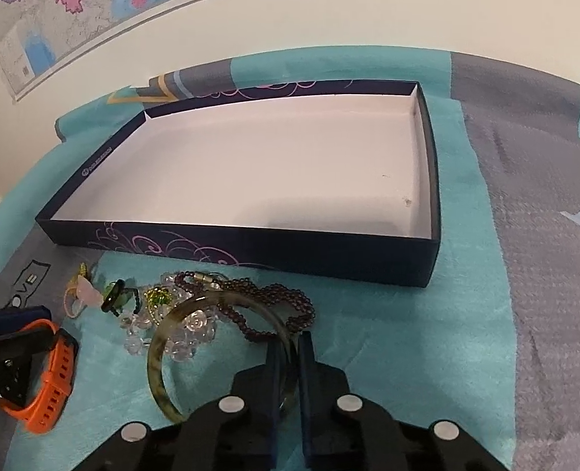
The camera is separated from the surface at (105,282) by 18 centimetres.
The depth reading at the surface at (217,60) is 36 centimetres.
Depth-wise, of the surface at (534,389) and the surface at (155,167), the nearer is the surface at (534,389).
